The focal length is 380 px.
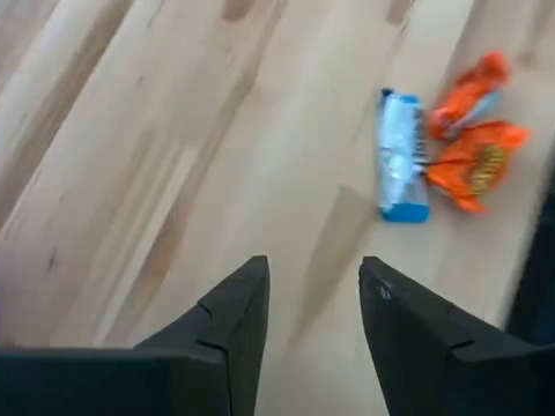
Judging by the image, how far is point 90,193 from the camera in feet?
0.79

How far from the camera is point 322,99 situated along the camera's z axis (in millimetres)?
258

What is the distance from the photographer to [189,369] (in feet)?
0.13

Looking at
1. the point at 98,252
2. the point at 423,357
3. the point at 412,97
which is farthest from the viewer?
the point at 412,97

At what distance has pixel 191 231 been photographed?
24.0 cm

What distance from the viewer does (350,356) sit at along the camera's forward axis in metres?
0.23

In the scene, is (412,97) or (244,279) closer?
(244,279)

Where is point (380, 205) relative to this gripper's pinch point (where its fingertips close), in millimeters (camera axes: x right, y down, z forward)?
(56, -22, 136)

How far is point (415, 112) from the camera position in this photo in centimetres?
24.5

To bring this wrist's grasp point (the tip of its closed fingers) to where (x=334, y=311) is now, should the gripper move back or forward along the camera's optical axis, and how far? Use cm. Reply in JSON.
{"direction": "forward", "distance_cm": 12.9}

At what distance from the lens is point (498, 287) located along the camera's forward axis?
247mm

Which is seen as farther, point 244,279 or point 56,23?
point 56,23

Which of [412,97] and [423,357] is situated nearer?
[423,357]

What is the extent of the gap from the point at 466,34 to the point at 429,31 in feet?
0.09

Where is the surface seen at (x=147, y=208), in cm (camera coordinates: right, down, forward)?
(-8.3, 0.0, 24.0)

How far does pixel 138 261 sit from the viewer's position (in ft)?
0.77

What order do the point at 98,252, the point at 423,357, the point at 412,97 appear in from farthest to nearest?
the point at 412,97 > the point at 98,252 > the point at 423,357

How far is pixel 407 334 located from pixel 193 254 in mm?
183

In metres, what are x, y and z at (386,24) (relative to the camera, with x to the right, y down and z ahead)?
(0.079, -0.133, 0.269)

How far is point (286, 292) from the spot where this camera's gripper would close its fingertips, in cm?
13.4

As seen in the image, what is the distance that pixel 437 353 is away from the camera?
6.3cm

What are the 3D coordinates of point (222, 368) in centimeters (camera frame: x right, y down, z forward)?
(-0.8, 2.3, 5.4)

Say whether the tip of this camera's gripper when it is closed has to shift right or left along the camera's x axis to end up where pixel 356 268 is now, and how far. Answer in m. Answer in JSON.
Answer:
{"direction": "right", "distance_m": 0.040}

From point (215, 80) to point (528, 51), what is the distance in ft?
0.76

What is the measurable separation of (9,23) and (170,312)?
220mm

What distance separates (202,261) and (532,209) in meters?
0.23

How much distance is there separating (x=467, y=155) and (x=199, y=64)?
188 mm
